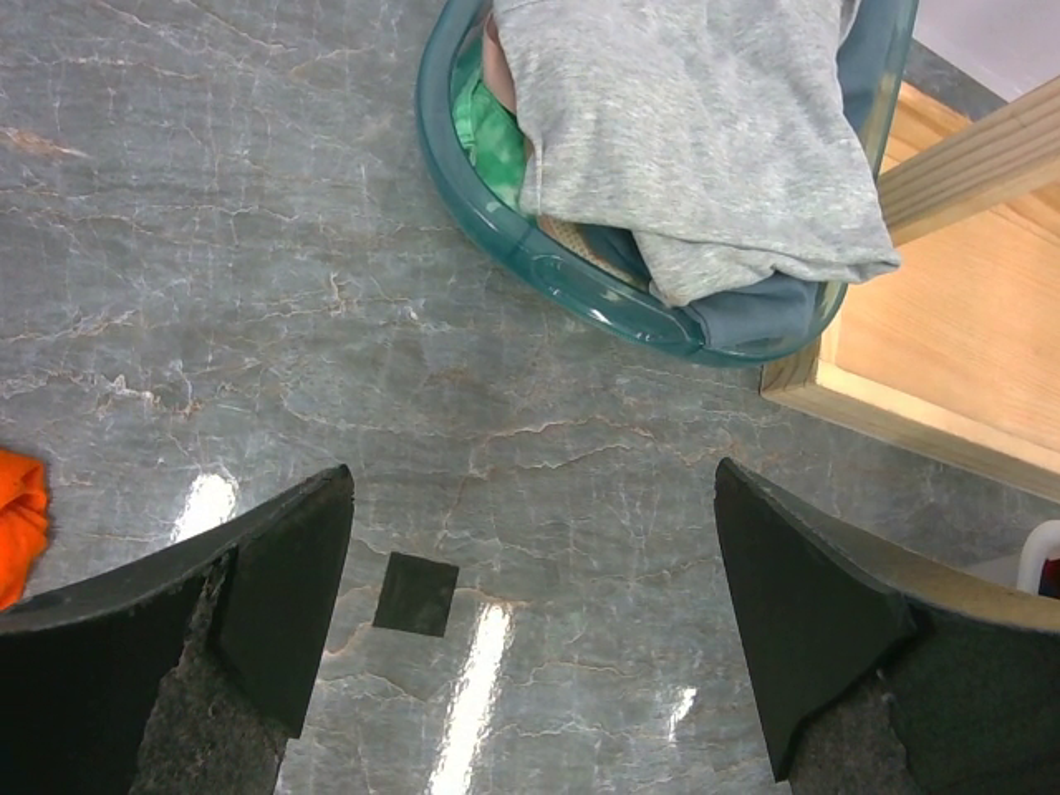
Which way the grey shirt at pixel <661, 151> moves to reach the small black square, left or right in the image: left.
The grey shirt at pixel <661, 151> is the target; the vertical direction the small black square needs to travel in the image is up.
